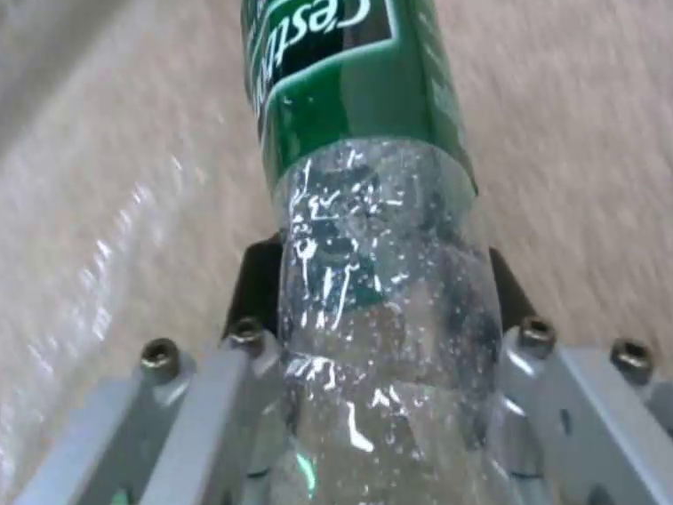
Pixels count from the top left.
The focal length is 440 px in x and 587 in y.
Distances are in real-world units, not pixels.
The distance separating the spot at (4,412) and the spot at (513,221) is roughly 24.8 centimeters.
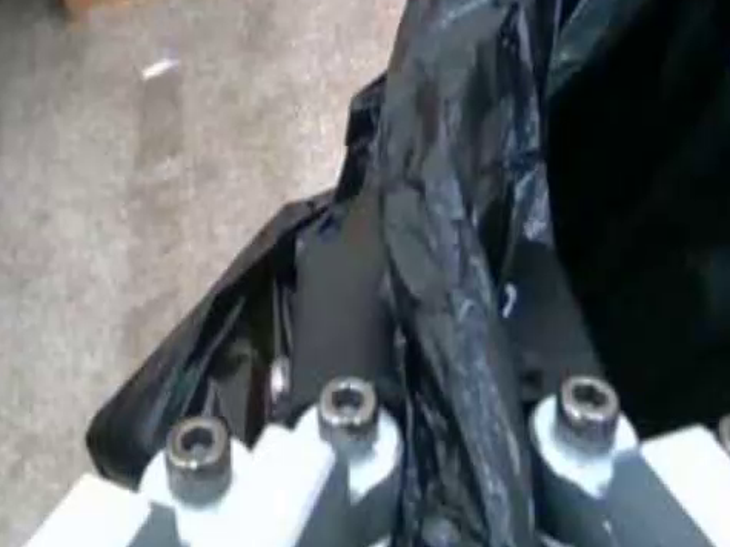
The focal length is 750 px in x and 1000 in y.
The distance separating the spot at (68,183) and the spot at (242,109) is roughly 18.1 centimeters.
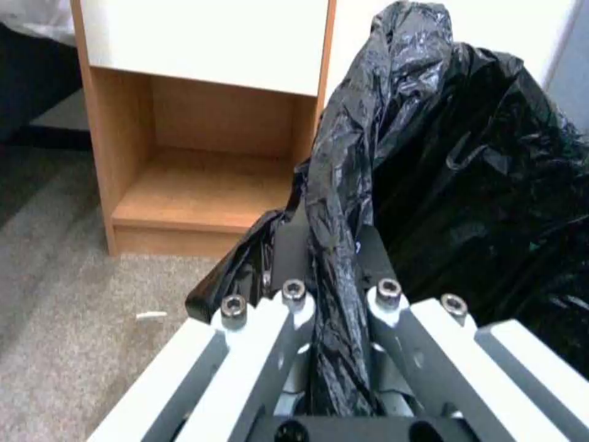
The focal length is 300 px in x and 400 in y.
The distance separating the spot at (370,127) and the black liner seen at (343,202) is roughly 2.8 centimeters.
